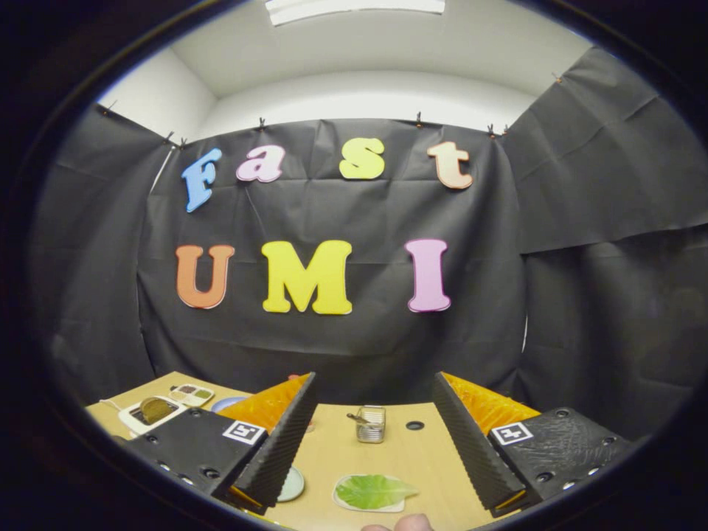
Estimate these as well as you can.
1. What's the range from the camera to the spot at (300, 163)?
0.936 meters
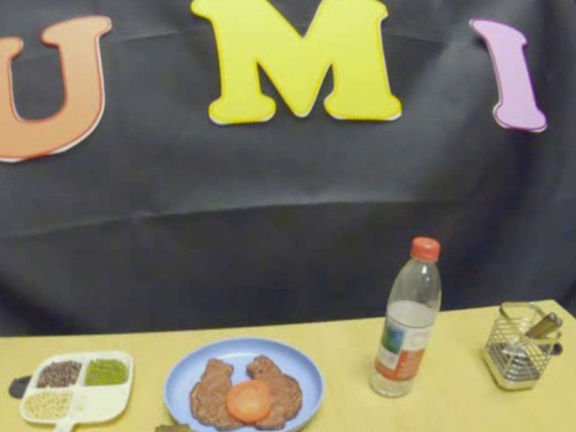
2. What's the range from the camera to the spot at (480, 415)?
0.424 meters
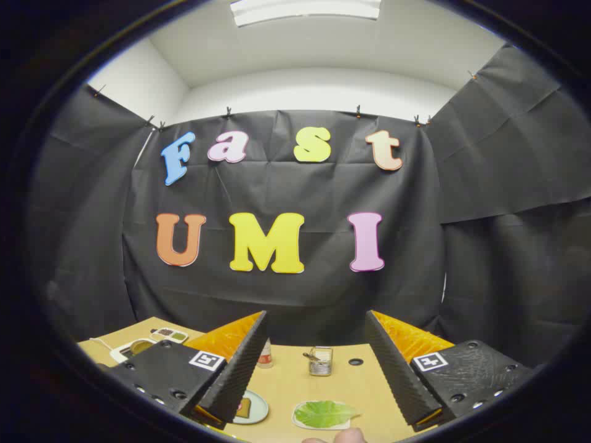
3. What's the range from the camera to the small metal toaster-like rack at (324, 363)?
0.466 meters
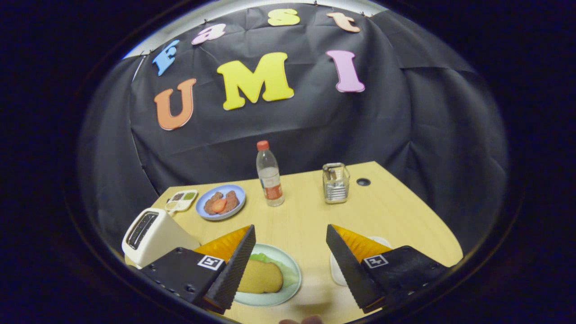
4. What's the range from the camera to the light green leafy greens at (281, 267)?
0.226 meters
